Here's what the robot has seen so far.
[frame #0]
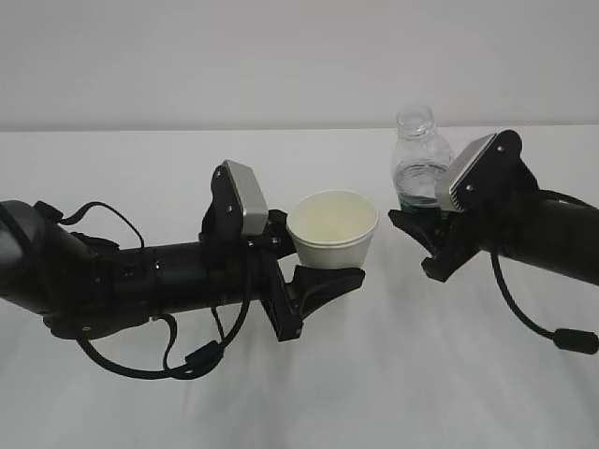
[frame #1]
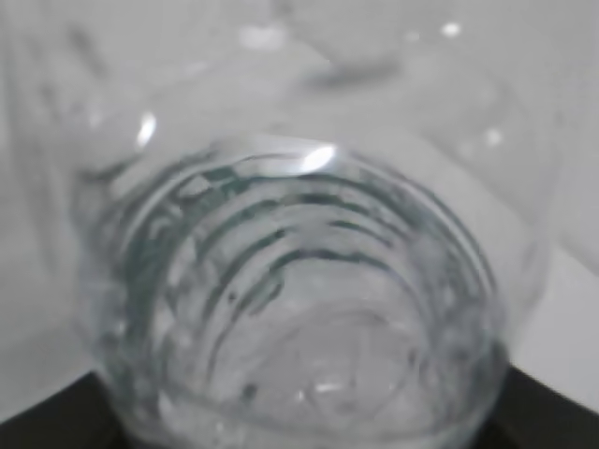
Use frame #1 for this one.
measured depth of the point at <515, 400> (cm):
7
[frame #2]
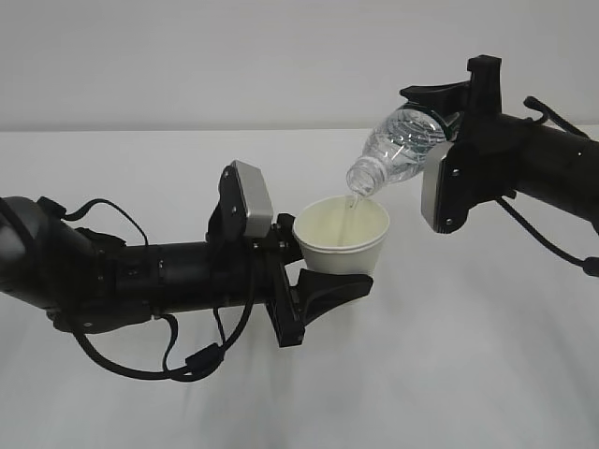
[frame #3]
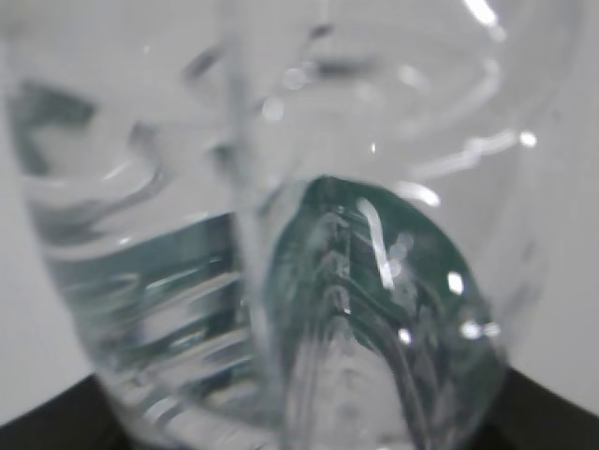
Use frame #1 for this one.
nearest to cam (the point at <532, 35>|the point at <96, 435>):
point at <96, 435>
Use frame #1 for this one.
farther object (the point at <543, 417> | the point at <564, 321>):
point at <564, 321>
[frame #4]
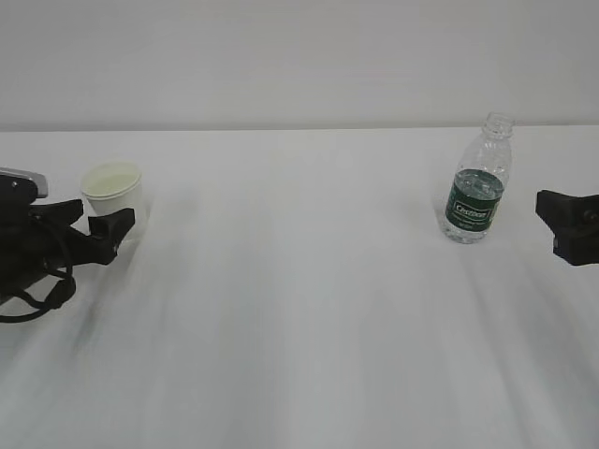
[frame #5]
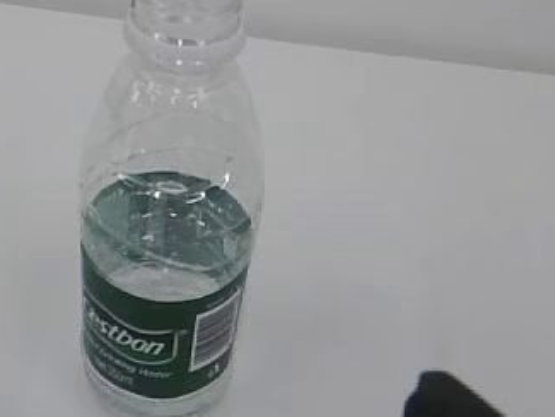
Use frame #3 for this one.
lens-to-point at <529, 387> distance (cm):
7
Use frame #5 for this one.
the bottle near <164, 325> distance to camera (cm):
27
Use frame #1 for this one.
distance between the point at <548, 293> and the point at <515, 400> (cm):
32
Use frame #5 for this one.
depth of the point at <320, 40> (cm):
55
